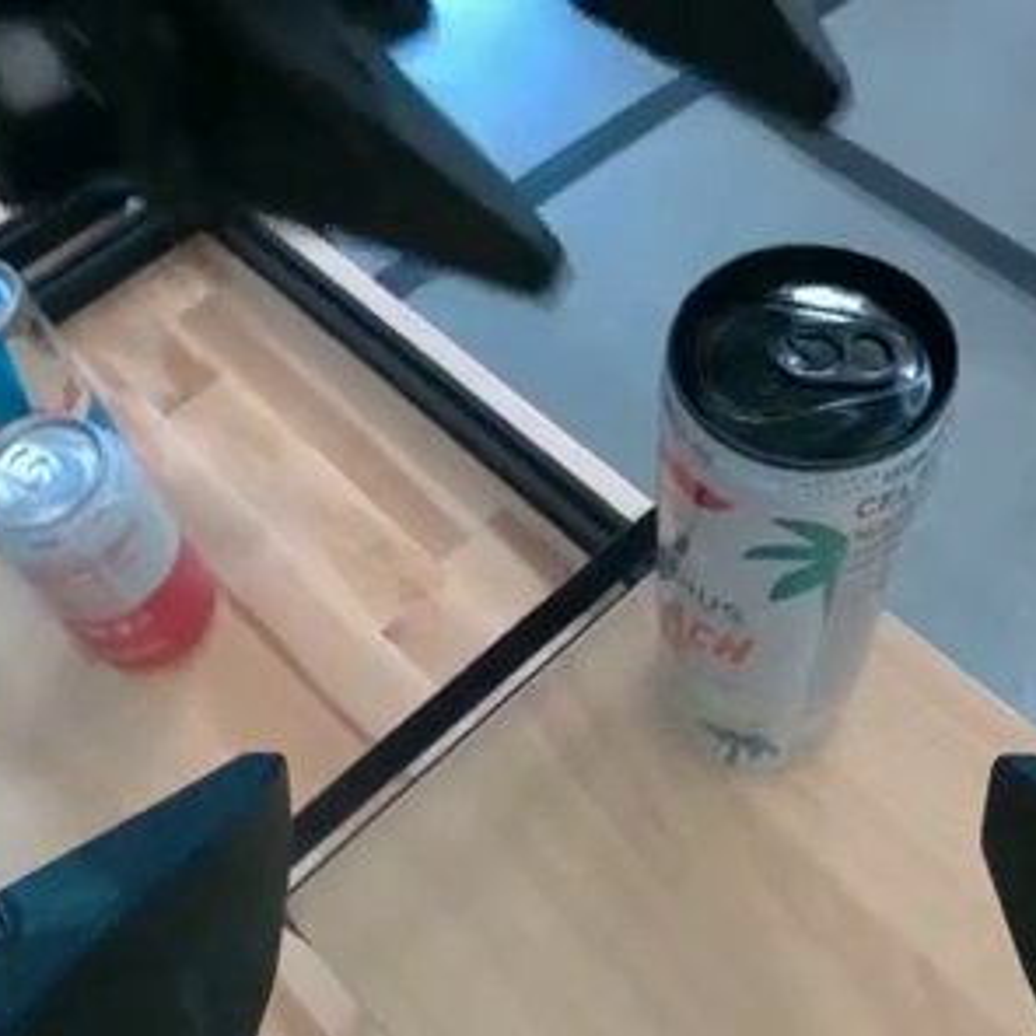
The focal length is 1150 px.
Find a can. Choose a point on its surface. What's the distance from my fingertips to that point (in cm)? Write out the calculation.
Where the fingertips would meet: pixel (672, 823), depth ≈ 10.9 cm
Can: pixel (803, 498), depth ≈ 21.4 cm
Ahead = object depth - fingertip depth = 21.4 - 10.9 = 10.5 cm
Right of the fingertips ≈ 3.5 cm
Down from the fingertips ≈ -4.3 cm
Distance = √(ahead² + right² + down²) = √(10.5² + 3.5² + (-4.3)²) = 11.9 cm
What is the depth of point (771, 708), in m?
0.295
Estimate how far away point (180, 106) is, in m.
0.189
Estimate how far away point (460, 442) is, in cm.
58.8
